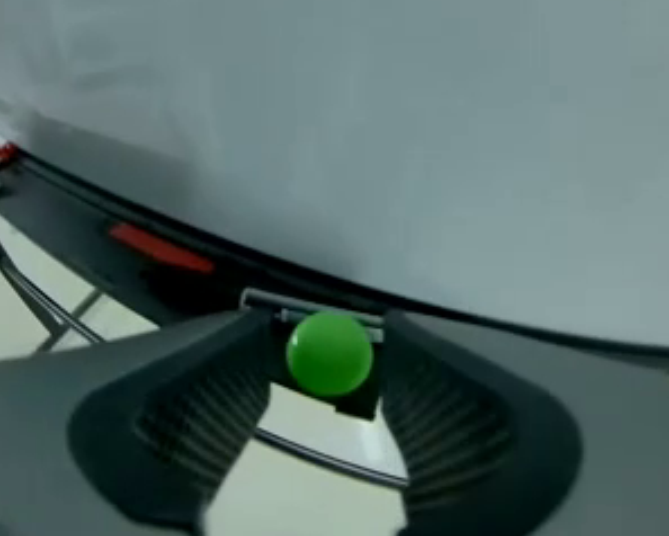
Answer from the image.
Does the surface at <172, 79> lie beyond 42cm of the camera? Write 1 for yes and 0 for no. 0
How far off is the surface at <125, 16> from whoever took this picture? Somewhere near 22.1cm.
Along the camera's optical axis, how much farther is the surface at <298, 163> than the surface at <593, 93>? My estimate is 10.9cm.
